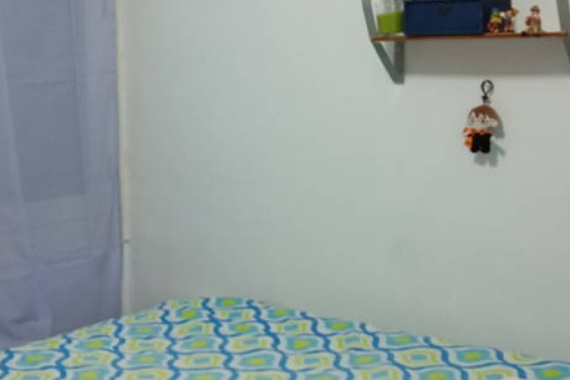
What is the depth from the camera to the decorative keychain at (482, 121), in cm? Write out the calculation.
Opposite edges: (492, 81), (466, 147)
Real size across the view ≈ 15.1 cm
Size in pixels = √((492 − 466)² + (147 − 81)²) = 71 px
Focal length ≈ 1060 px
Depth = focal length × real size / size in pixels = 1060 × 15.1 / 71 = 225.4 cm
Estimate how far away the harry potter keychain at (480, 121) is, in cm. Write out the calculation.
Opposite edges: (493, 83), (466, 148)
Real size across the view ≈ 14.8 cm
Size in pixels = √((493 − 466)² + (148 − 83)²) = 70 px
Depth = focal length × real size / size in pixels = 1060 × 14.8 / 70 = 224.1 cm
